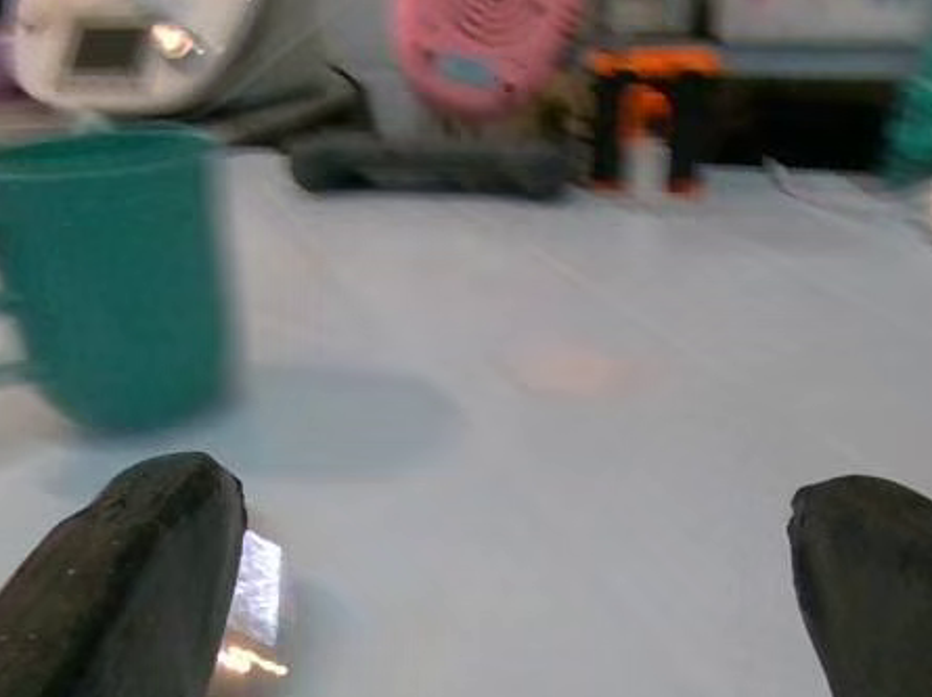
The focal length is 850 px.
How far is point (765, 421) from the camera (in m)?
0.308
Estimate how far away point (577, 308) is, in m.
0.407
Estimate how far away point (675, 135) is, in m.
0.543
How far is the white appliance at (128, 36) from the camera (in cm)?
88.9
